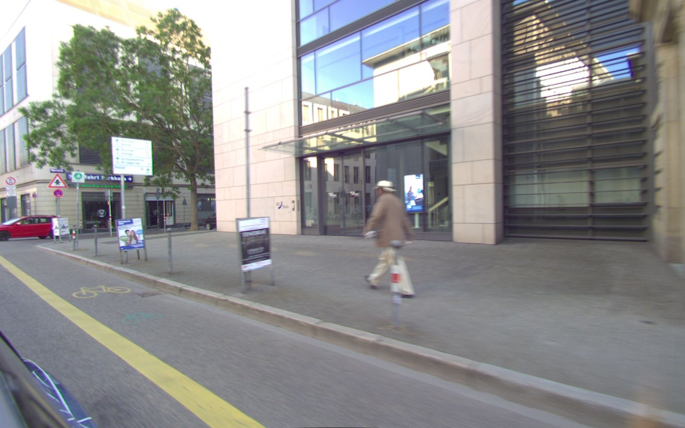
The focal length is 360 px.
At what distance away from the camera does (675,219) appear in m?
6.47

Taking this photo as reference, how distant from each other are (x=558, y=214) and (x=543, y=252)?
1.95 m

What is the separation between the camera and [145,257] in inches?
399

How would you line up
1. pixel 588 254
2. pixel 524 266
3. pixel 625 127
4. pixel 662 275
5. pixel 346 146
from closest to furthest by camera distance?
pixel 662 275 < pixel 524 266 < pixel 588 254 < pixel 625 127 < pixel 346 146

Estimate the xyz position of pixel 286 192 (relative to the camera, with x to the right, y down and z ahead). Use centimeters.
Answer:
(-228, -90, 1592)

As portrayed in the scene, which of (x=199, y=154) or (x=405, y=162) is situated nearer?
(x=199, y=154)

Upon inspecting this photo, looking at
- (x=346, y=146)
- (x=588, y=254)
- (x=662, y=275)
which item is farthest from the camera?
(x=346, y=146)

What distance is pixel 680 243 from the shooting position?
6.46m

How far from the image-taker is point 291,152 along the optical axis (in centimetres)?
1558

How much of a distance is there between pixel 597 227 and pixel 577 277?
168 inches

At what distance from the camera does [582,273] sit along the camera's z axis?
20.9 feet

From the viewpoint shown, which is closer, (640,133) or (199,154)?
(640,133)

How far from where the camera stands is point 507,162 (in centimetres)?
1067

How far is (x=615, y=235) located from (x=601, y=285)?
4708mm

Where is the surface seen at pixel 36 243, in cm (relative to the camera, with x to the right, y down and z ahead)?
(-1763, 174, 2085)

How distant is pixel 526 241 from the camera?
403 inches

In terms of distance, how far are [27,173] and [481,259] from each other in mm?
36246

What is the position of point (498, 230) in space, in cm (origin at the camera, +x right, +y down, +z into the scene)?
(455, 49, 1001)

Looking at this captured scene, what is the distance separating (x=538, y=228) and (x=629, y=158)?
266 cm

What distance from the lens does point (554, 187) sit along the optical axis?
10.1m

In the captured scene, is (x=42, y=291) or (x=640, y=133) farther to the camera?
(x=640, y=133)

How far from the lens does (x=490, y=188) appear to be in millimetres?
10008

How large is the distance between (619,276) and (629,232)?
395 cm
